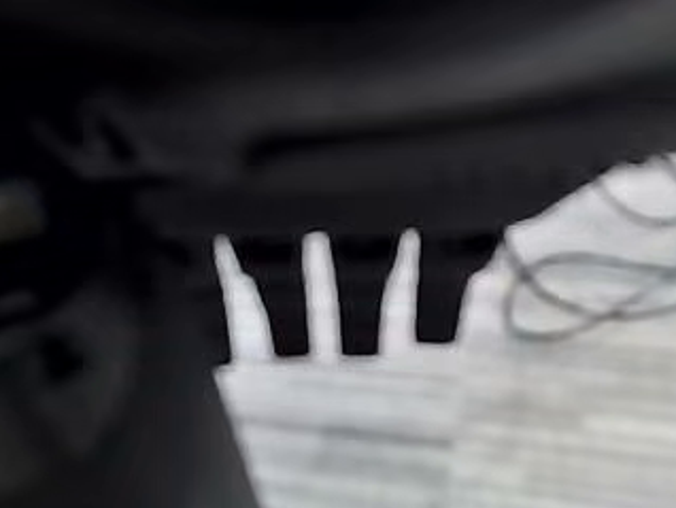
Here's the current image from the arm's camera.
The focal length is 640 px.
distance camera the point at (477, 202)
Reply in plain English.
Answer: Depth: 0.068 meters.
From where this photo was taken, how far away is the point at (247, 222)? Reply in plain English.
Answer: Close to 0.066 meters.
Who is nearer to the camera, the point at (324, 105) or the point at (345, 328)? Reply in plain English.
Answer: The point at (324, 105) is closer to the camera.
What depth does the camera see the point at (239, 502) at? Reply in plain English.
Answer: I'd say 0.068 meters.
